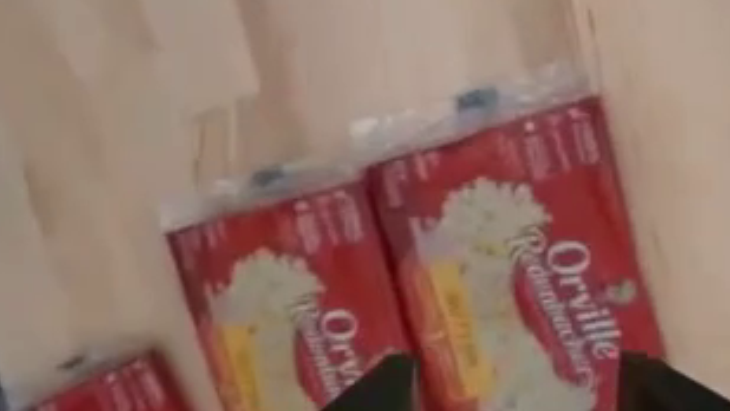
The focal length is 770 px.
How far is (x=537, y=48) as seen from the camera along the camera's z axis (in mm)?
320

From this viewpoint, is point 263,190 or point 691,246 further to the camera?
point 263,190

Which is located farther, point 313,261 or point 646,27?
point 313,261

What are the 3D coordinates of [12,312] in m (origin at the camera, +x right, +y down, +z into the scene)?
(-0.182, 0.057, 0.420)

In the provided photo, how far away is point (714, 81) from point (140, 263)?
279 millimetres

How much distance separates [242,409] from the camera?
0.370m

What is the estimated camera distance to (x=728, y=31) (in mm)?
294

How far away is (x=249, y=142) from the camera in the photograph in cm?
36.6

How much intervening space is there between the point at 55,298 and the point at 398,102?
20.8 cm

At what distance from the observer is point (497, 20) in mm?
324

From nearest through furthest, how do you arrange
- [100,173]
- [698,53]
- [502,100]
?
[698,53] → [502,100] → [100,173]

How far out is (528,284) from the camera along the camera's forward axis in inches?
12.80

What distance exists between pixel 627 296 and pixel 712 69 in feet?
0.324

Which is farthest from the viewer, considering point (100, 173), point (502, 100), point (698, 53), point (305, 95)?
point (100, 173)

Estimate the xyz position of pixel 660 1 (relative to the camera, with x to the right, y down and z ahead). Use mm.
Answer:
(119, -83, 302)

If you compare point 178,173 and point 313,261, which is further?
point 178,173

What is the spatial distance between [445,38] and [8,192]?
0.783 feet

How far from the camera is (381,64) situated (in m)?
0.342

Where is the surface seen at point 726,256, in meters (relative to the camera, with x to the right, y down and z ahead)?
(0.151, 0.021, 0.303)

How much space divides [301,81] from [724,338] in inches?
8.55

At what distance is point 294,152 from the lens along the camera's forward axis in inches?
14.17

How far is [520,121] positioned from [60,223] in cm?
23.9

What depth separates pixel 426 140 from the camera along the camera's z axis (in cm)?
33.9
